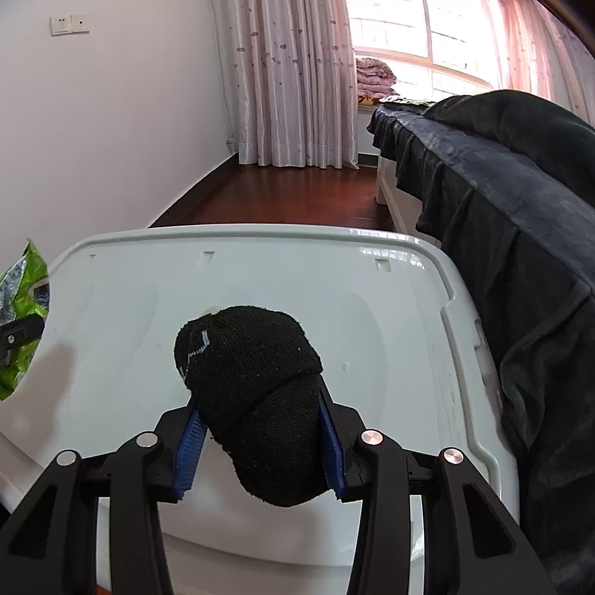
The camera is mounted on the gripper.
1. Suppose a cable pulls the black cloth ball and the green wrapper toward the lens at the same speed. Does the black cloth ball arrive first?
yes
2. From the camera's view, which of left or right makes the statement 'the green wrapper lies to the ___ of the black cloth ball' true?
left
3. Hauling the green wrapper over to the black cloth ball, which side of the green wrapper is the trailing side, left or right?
left
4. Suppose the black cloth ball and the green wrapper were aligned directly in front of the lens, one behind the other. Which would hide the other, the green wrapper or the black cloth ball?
the black cloth ball
